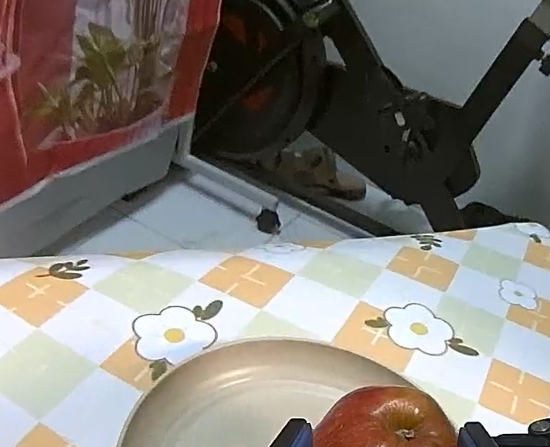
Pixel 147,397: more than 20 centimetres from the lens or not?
Yes.
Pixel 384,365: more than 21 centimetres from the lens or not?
Yes.
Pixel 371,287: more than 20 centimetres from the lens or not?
Yes.
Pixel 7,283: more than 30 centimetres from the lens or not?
Yes.
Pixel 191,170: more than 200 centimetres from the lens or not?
No.
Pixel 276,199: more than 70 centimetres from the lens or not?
Yes.
